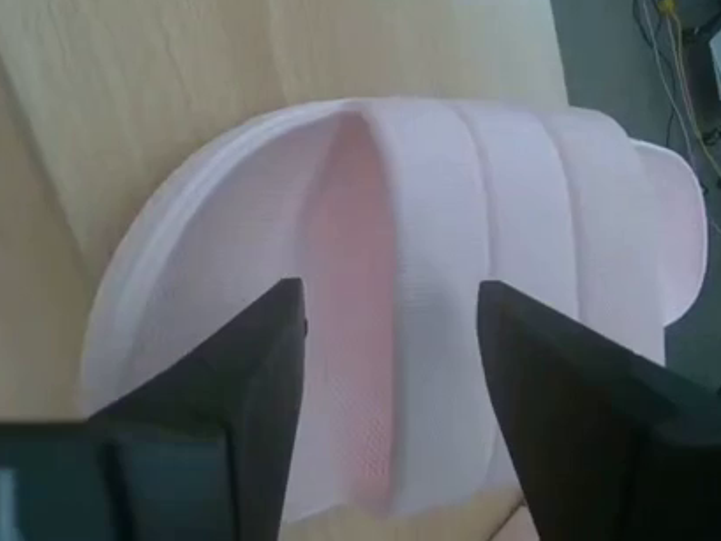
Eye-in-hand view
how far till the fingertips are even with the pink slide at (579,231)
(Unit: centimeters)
3.1 cm
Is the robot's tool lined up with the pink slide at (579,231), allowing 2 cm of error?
nope
